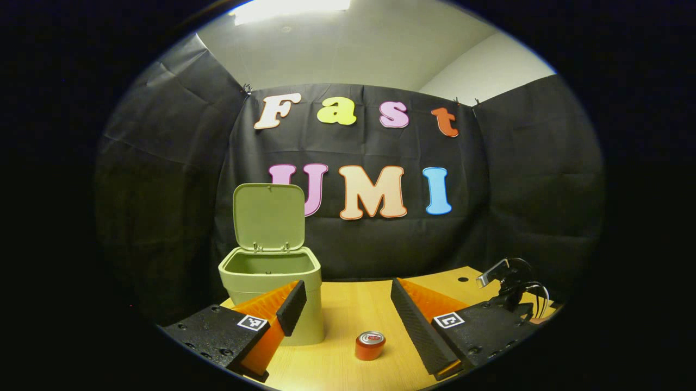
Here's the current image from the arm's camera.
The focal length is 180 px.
Query: How much farther away does the point at (x=321, y=218) sit than the point at (x=289, y=265)? Answer in millimeters.
Result: 378 millimeters
Query: In this photo, does the point at (x=364, y=256) lie less than 2000 millimeters from the point the shot was taken from?
Result: yes
Query: How far back from the lens is the point at (x=417, y=79)? Answer in millimeters.
Result: 1675 millimeters
Query: What depth would a depth sensor at the camera report for the point at (x=296, y=196)? Answer in millimeters.
Result: 428 millimeters
Query: Estimate the distance between the camera and the point at (x=316, y=171). Answer in millimeters.
Result: 823 millimeters
Query: How far do you reckon the point at (x=364, y=256) is from the point at (x=289, y=265)? Answer in millimeters.
Result: 456 millimeters
Query: Please tell me the depth of the point at (x=368, y=161) as seen from the camera. Answer in millimeters.
Result: 849 millimeters
